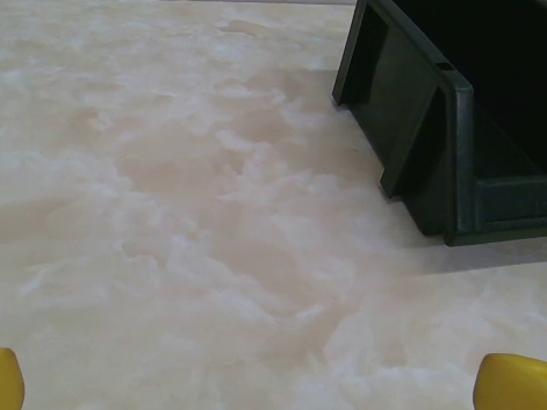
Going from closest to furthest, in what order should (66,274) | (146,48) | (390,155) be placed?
1. (66,274)
2. (390,155)
3. (146,48)

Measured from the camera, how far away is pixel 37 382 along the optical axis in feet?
0.518

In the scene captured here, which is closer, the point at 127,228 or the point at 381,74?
the point at 127,228

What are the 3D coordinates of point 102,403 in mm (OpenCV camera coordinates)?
(-60, 70, 157)

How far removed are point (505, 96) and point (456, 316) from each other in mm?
180

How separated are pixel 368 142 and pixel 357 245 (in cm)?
9.0

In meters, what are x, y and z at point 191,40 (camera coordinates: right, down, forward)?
(-0.066, -0.132, 0.363)

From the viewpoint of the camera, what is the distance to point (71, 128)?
263 mm

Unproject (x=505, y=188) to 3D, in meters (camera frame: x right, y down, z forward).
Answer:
(0.101, -0.007, 0.205)

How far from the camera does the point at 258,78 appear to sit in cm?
33.3

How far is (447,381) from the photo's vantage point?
0.601 ft

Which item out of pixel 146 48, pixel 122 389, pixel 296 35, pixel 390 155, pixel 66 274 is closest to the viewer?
pixel 122 389

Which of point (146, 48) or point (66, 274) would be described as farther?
point (146, 48)

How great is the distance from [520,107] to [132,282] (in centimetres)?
26.5

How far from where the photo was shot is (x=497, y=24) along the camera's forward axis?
0.319 m

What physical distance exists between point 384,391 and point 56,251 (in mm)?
151

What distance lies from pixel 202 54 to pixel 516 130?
0.745 feet

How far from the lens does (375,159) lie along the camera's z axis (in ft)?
0.923

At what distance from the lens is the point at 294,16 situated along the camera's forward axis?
42.1 cm

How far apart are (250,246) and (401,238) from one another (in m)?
0.078

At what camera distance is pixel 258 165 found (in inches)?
10.34

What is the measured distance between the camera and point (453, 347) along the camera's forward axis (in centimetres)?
19.5

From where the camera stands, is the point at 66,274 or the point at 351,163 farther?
the point at 351,163
